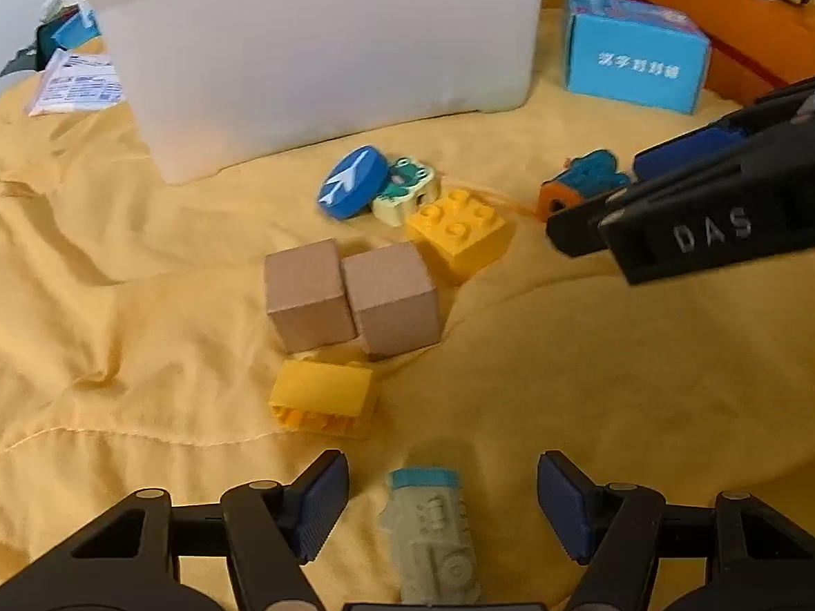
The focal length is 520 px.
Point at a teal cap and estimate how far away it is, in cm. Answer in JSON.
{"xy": [425, 478], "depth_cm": 14.3}
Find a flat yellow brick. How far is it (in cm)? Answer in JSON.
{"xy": [322, 394], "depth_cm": 16.0}
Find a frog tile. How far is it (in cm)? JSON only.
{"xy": [405, 190], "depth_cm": 22.8}
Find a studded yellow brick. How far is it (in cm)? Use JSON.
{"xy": [458, 228], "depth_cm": 20.2}
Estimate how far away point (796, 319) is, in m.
0.194
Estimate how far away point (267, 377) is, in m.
0.183
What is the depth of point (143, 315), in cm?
19.7
